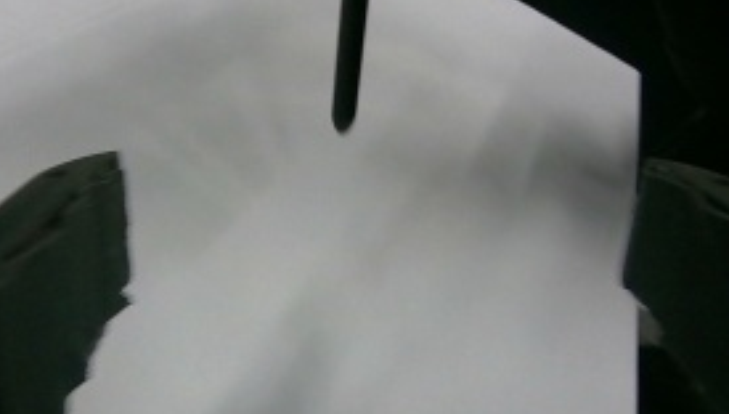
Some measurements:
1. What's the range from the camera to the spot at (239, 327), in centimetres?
18.9
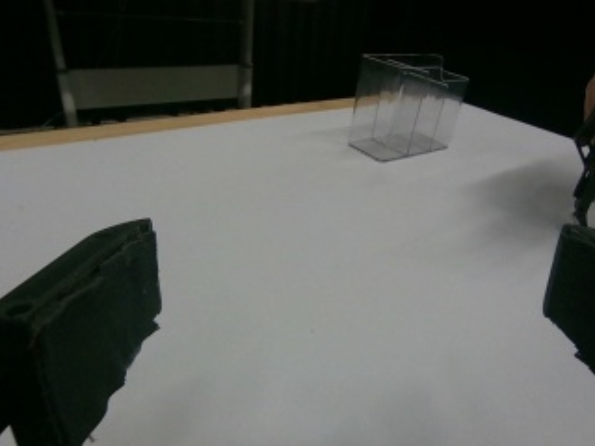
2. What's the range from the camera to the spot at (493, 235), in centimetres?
33.4
